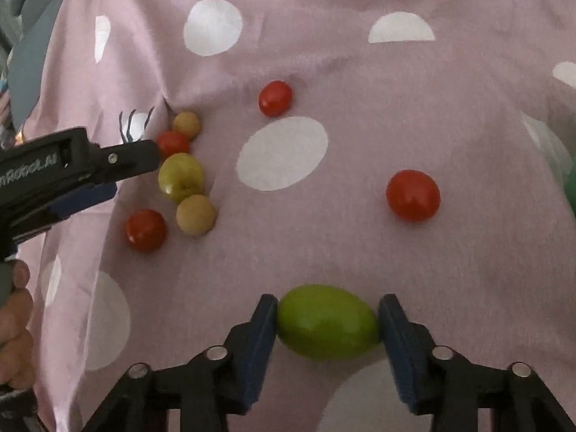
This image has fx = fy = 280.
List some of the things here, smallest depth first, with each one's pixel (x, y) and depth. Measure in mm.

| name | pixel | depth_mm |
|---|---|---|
| red cherry tomato | [413, 195] | 132 |
| light brown round fruit | [196, 215] | 157 |
| red cherry tomato | [146, 230] | 158 |
| yellow-green round fruit | [181, 176] | 163 |
| red cherry tomato | [275, 98] | 198 |
| light brown round fruit | [187, 123] | 208 |

